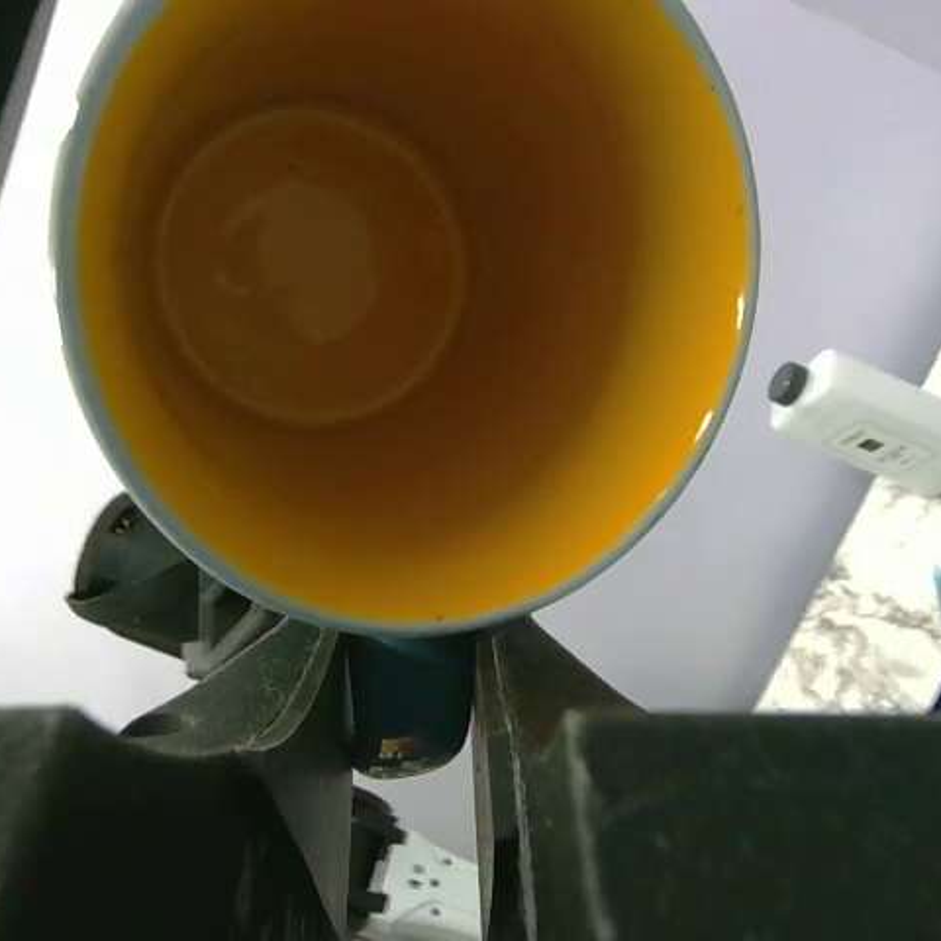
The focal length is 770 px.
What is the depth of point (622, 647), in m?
0.830
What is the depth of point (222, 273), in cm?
15.1
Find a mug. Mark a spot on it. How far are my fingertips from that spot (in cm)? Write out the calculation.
Where the fingertips would meet: pixel (418, 576), depth ≈ 14.9 cm
Mug: pixel (408, 265), depth ≈ 16.2 cm
Forward = object depth - fingertip depth = 16.2 - 14.9 = 1.3 cm
Right of the fingertips ≈ -0.3 cm
Down from the fingertips ≈ -6.4 cm
Distance = √(forward² + right² + down²) = √(1.3² + (-0.3)² + (-6.4)²) = 6.5 cm
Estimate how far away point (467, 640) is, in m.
0.121
